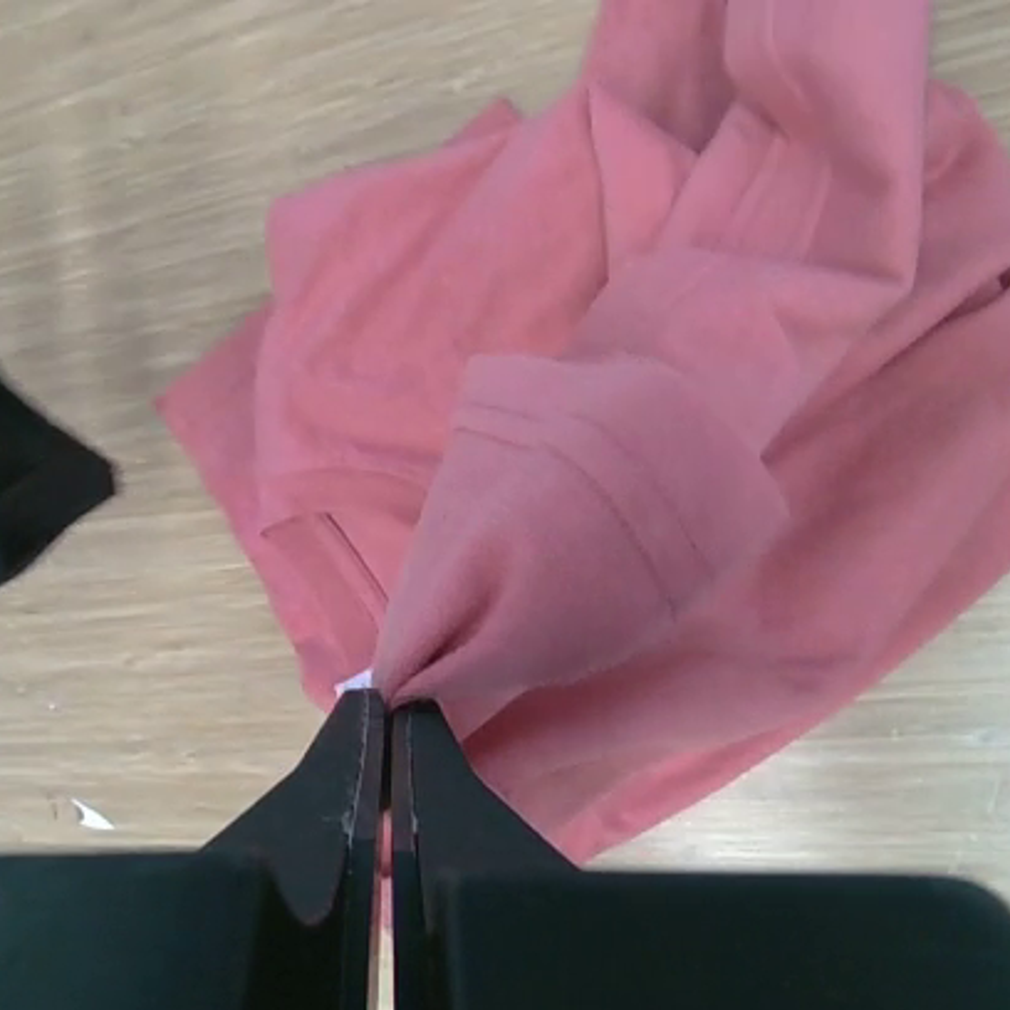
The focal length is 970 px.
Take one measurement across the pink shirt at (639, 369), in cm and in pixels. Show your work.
True size ≈ 25.7 cm
Edge pixels: (483, 116), (844, 703)
Size in pixels = √((844 - 483)² + (703 - 116)²) = 689 px
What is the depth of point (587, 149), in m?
0.323
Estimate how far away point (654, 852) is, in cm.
36.6
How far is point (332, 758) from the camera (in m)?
0.108
